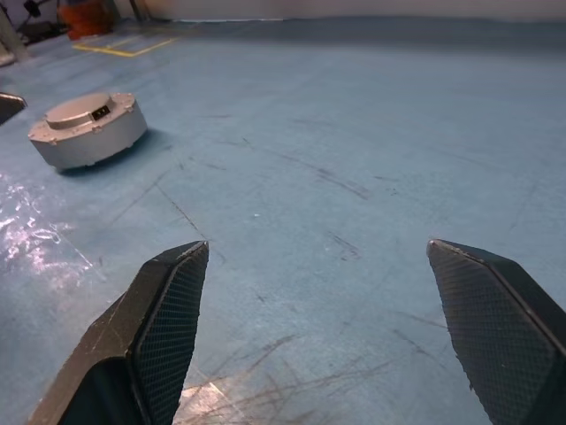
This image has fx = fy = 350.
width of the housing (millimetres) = 92
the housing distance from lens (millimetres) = 280
